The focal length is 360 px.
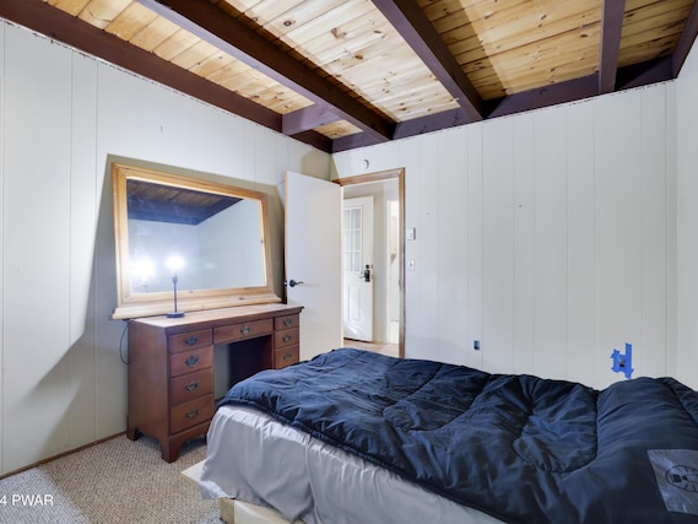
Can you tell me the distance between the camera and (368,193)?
203 inches

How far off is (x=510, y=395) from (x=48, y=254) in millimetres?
2533

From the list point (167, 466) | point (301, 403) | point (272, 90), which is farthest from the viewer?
point (272, 90)

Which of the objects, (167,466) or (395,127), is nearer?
(167,466)

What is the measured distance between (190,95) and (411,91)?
174 cm

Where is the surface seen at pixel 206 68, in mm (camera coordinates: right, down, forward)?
(-1040, -1420, 2636)

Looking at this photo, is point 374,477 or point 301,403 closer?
point 374,477

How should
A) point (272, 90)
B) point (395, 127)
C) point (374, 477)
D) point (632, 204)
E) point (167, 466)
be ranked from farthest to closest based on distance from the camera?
point (395, 127), point (272, 90), point (632, 204), point (167, 466), point (374, 477)

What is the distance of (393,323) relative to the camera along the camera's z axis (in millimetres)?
5371

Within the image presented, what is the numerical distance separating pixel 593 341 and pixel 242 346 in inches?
107

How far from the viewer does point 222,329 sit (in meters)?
2.38

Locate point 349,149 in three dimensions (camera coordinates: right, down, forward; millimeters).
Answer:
(3, -1253, 3964)

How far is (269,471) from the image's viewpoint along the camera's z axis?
4.27 feet

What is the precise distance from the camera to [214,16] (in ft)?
6.44

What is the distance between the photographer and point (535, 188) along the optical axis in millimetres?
2852

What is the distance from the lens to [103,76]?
2305 mm

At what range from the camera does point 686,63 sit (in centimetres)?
213

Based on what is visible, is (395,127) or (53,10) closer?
(53,10)

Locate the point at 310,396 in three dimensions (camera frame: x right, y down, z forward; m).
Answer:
(-0.15, 0.53, 1.39)

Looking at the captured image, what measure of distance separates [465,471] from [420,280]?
2589 mm

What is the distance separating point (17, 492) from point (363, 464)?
1.88 metres

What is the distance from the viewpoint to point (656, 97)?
94.8 inches

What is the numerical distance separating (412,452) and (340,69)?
2.53 m
